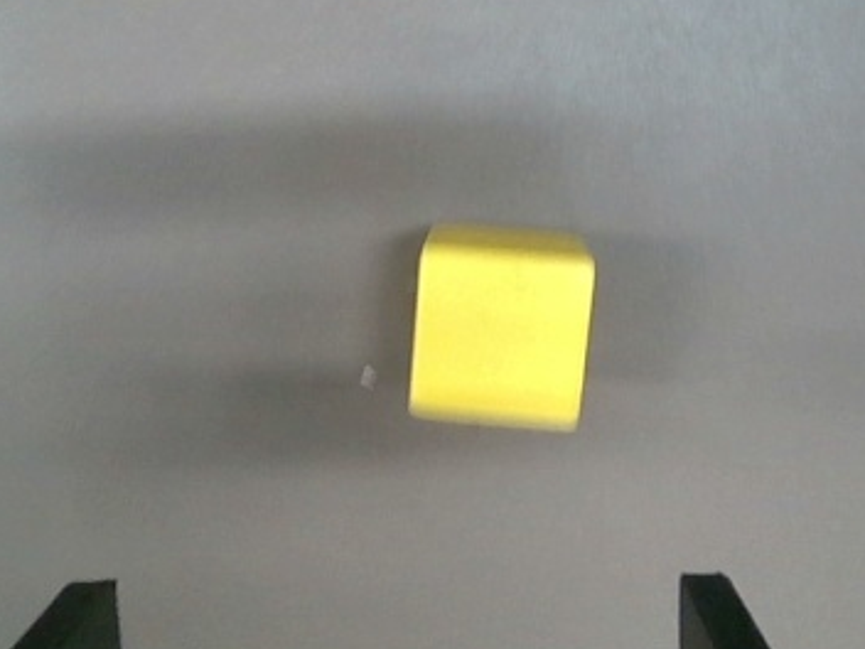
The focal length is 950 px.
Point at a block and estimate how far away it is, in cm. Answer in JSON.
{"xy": [502, 310], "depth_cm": 27.9}
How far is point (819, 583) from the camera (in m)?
0.34
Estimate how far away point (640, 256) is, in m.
0.32
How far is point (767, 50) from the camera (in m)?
0.31
